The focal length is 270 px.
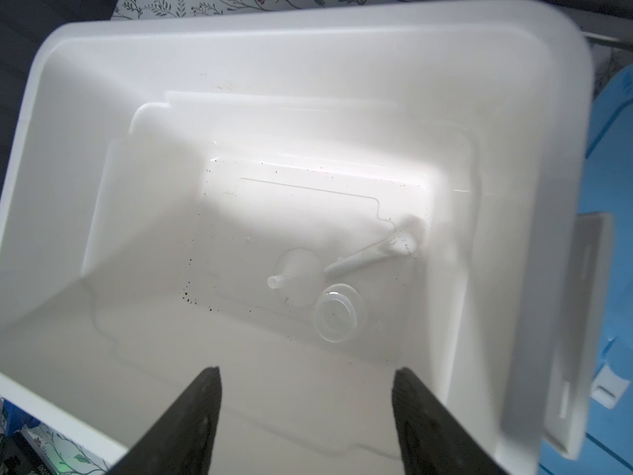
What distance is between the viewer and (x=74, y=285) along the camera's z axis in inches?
8.82

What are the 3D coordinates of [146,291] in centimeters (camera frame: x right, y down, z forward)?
(-18.9, 5.5, 28.9)

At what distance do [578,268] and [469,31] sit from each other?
0.105m

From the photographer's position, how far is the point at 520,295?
0.334ft

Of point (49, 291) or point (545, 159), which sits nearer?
point (545, 159)

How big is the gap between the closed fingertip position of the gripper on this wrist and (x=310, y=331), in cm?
20.4

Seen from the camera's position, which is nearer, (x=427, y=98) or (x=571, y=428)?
(x=571, y=428)

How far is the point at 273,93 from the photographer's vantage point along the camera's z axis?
188 mm

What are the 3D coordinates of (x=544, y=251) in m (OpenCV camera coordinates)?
(0.083, 0.004, 0.101)

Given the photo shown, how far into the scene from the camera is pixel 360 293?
0.928 ft

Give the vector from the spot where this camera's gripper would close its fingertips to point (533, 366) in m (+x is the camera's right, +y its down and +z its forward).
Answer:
(0.082, -0.005, 0.004)

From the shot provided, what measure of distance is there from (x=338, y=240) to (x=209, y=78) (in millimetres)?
182

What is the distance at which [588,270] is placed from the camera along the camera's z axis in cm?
11.5

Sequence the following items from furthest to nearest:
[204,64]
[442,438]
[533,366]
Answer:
1. [204,64]
2. [533,366]
3. [442,438]

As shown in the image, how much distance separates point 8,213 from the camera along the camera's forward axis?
0.589ft

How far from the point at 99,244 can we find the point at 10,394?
11.4 cm

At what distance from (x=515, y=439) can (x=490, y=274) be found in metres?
0.060

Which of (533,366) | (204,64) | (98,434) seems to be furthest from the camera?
(204,64)

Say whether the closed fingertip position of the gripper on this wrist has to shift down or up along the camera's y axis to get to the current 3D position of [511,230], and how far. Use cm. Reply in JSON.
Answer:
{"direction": "up", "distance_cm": 5.1}

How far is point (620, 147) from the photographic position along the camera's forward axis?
23.4 centimetres

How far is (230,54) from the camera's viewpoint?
0.160 m

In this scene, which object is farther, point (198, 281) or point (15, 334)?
point (198, 281)

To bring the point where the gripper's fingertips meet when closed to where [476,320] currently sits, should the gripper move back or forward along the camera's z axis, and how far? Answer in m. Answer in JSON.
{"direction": "forward", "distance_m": 0.037}

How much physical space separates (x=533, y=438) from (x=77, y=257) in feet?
1.029

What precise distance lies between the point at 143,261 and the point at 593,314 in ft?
1.122

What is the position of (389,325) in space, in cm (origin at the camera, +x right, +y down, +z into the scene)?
(7.3, 8.3, 27.4)

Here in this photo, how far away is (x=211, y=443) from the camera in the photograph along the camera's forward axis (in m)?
0.087
